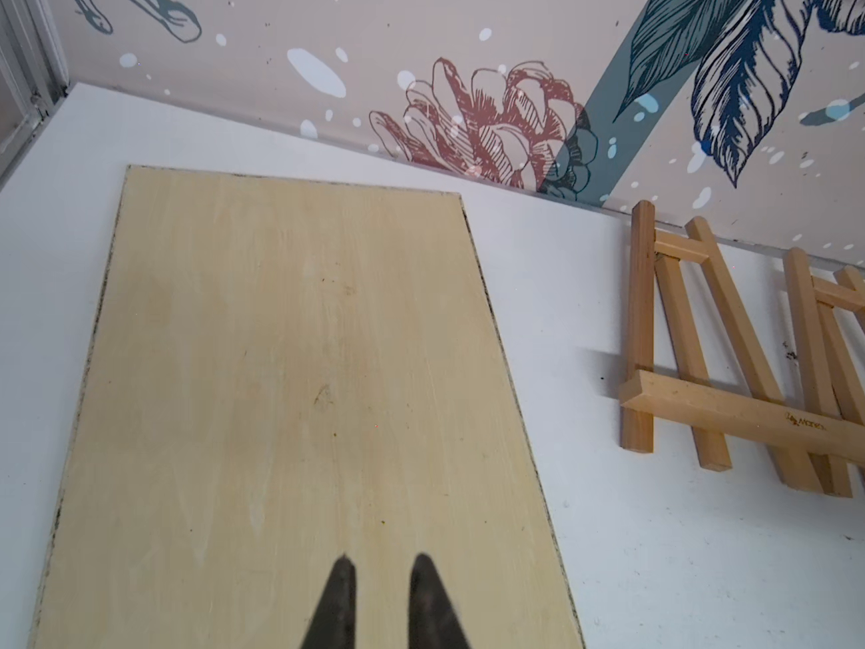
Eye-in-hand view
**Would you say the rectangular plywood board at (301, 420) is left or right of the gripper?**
Left

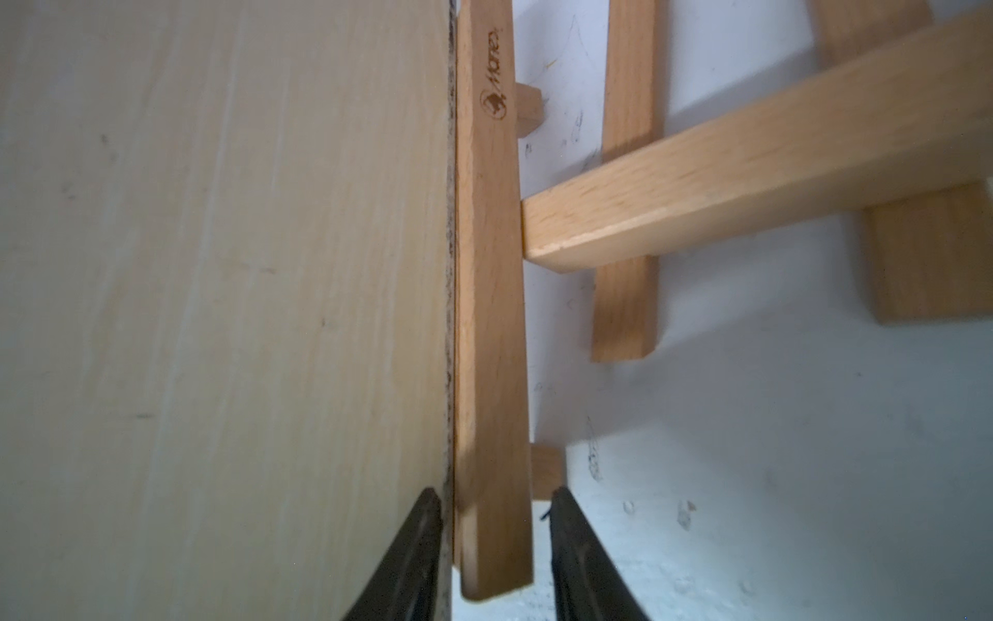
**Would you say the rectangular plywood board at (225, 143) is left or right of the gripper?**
Left

